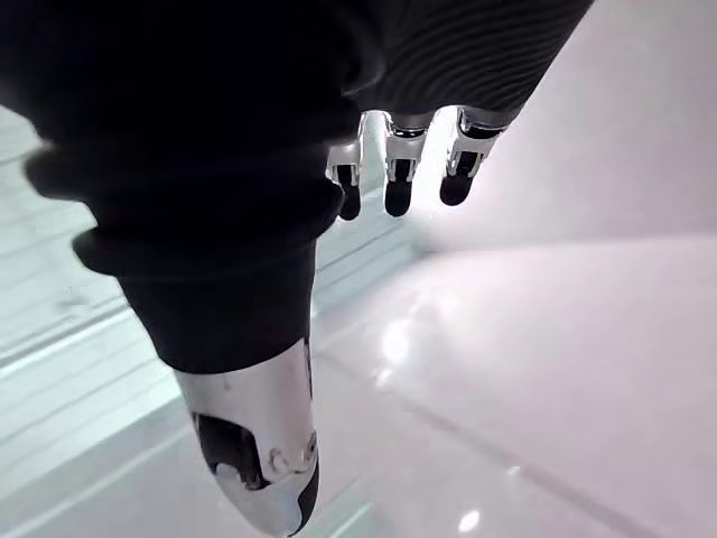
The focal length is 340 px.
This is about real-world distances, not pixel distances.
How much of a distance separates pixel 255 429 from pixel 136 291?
73mm

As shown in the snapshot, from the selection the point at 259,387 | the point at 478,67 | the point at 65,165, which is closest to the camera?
the point at 65,165

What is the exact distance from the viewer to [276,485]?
0.413ft

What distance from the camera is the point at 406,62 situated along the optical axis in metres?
0.068

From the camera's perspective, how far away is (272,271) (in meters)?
0.062

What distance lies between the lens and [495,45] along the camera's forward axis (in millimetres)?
67

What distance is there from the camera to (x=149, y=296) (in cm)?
6.3

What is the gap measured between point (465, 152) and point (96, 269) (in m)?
0.132

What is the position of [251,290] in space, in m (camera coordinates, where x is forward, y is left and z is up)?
(0.063, 0.018, -0.002)

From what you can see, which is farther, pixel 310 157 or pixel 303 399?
pixel 303 399

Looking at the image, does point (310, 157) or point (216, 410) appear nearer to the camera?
point (310, 157)

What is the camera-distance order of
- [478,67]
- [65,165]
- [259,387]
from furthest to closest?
[259,387]
[478,67]
[65,165]

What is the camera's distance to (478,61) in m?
0.070

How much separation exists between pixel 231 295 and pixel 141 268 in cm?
1.5

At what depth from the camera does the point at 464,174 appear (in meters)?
0.153

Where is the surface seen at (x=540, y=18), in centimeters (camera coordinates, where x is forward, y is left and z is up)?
(6.4, -3.6, 5.0)

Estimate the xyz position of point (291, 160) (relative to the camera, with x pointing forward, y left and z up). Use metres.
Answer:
(0.054, 0.009, 0.019)

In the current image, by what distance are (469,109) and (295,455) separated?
5.01 inches

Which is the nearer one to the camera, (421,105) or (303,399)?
(421,105)

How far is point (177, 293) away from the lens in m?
0.062

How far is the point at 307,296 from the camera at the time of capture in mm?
79

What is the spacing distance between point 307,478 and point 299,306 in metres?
0.093
